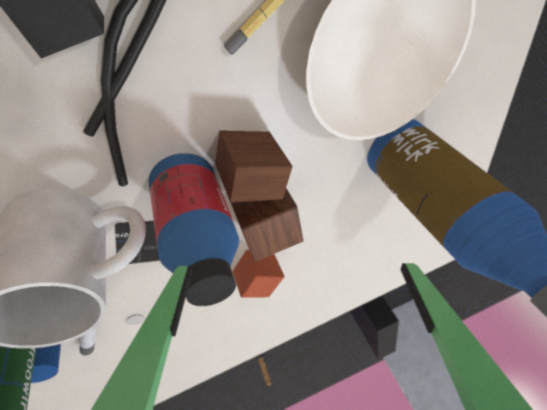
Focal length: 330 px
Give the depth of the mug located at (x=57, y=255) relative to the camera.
196 mm
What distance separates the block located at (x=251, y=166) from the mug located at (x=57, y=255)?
130 mm
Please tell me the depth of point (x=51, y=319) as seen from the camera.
229 mm
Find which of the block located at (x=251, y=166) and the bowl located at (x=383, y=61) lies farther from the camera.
the bowl
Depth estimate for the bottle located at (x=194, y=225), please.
199 mm
